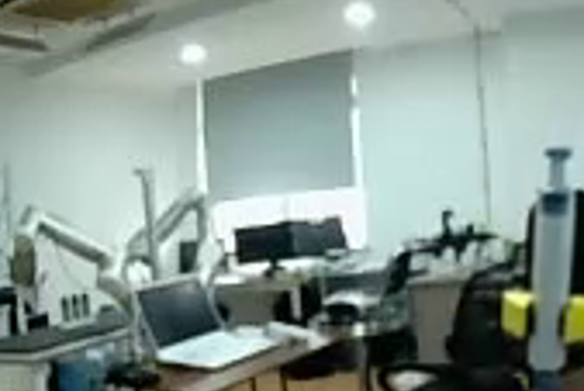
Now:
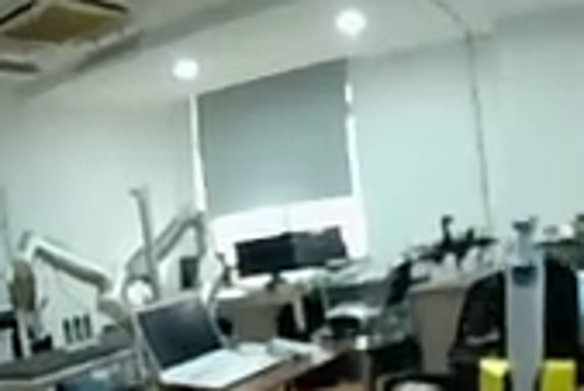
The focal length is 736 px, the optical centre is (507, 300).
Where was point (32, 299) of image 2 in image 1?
[32, 274]
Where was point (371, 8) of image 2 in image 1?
[380, 1]
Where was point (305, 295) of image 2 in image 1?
[303, 284]
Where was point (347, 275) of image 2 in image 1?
[346, 264]
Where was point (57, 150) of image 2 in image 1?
[61, 129]
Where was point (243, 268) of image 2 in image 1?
[241, 255]
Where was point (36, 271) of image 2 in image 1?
[37, 246]
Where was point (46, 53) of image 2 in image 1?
[56, 32]
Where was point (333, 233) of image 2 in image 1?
[333, 223]
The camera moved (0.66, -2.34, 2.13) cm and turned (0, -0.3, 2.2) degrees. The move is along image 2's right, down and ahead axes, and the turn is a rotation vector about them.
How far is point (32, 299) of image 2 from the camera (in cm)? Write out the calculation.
Match in image 1: (32, 274)
Lens distortion: too large to triangulate
Depth by eye ≈ 249.5 cm
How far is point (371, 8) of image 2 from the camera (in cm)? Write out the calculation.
Match in image 1: (380, 1)
Lens distortion: too large to triangulate
Depth by eye ≈ 442.4 cm
